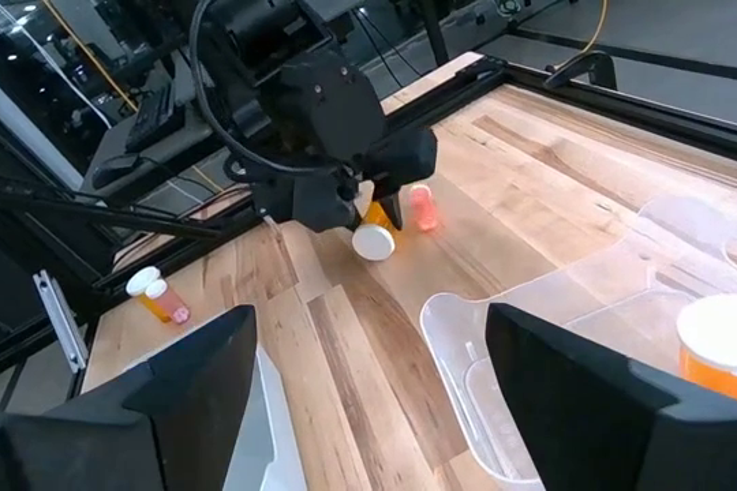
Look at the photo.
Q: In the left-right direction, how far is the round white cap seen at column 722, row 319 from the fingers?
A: Right: 194 millimetres.
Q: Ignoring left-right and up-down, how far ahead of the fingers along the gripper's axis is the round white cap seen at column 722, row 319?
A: About 108 millimetres.
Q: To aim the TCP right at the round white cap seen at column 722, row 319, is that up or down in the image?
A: Down.
